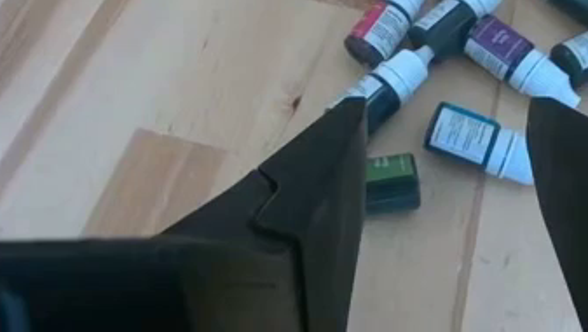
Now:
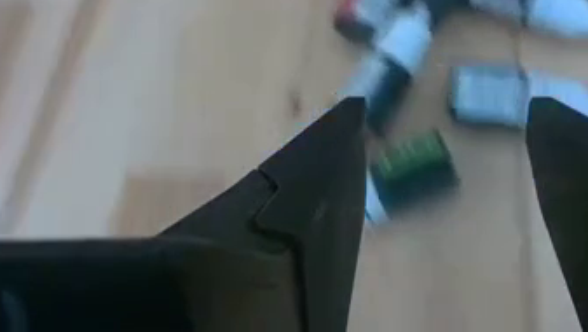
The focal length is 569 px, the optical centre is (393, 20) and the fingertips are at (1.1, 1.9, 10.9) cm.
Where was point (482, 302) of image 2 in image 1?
[416, 311]
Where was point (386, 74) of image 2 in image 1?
[381, 97]
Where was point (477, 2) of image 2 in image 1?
[471, 52]
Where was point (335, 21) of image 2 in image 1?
[346, 40]
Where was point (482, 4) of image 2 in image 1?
[475, 55]
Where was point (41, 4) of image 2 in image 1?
out of view
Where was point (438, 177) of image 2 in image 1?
[403, 198]
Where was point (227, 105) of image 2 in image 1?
[236, 90]
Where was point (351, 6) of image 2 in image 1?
[363, 30]
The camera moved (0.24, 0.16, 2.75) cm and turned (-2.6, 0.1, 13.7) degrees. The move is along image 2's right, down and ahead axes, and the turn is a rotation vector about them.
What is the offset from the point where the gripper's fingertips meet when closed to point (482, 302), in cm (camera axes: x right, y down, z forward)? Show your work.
Match in image 1: (416, 311)
Lens distortion: small
Corrected for the turn = (416, 311) rotated by (2.6, -0.1, -13.7) degrees = (478, 266)
Parallax in y = 266 - 302 = -36 px
Pixels from centre = 266 - 20 = 246 px
Depth = (focal length * move down - pixels from centre * move ahead) / parallax = (569 * 0.16 - 246 * 2.75) / (-36) = (91.04 - 676.5) / (-36) = -585.46 / (-36) = 16.3 cm
Right of the camera = (x - centre x) * depth / focal length = (482 - 393) * 16.3 / 569 = 2.5 cm
Down from the camera = (y - centre y) * depth / focal length = (302 - 20) * 16.3 / 569 = 8.1 cm
Offset = (right, down, depth) - fingertips = (2.5, 8.1, 16.3) - (1.1, 1.9, 10.9) = (1.4, 6.2, 5.4) cm
Between the fingers? no
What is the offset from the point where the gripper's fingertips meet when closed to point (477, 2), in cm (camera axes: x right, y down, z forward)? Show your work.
Match in image 1: (471, 52)
Lens distortion: small
Corrected for the turn = (471, 52) rotated by (2.6, -0.1, -13.7) degrees = (472, 7)
Parallax in x = 472 - 477 = -5 px, too small to triangulate
Depth by eye: about 19.7 cm
Right of the camera = (x - centre x) * depth / focal length = (477 - 393) * 19.7 / 569 = 2.9 cm
Down from the camera = (y - centre y) * depth / focal length = (2 - 20) * 19.7 / 569 = -0.6 cm
Offset = (right, down, depth) - fingertips = (2.9, -0.6, 19.7) - (1.1, 1.9, 10.9) = (1.8, -2.5, 8.8) cm
Between the fingers? no
